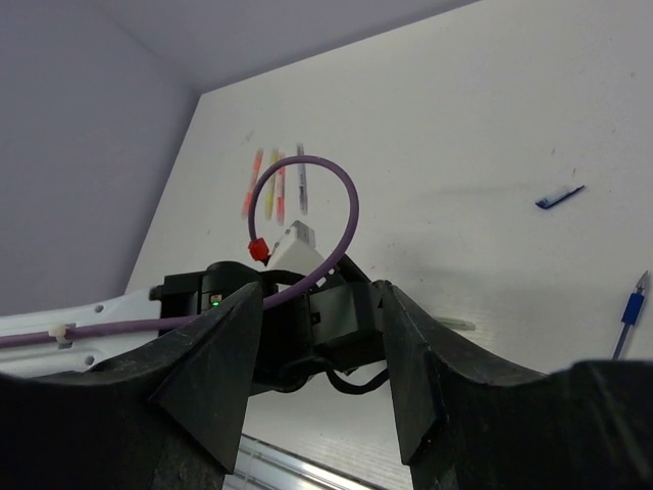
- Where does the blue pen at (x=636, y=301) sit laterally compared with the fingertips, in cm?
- Right: 28.4 cm
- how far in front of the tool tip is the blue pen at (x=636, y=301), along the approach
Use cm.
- 11.5 cm
